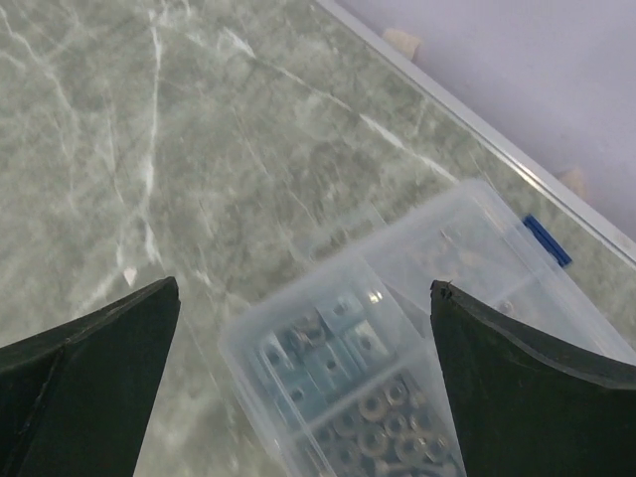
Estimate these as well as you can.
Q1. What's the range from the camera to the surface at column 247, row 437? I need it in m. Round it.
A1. ~0.19 m

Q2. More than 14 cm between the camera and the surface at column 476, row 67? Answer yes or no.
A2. Yes

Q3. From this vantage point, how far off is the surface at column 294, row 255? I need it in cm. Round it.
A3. ~22 cm

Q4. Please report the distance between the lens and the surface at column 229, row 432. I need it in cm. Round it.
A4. ~19 cm

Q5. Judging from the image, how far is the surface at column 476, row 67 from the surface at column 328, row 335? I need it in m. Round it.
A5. ~0.19 m

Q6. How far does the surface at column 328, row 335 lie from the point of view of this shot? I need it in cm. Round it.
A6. ~20 cm

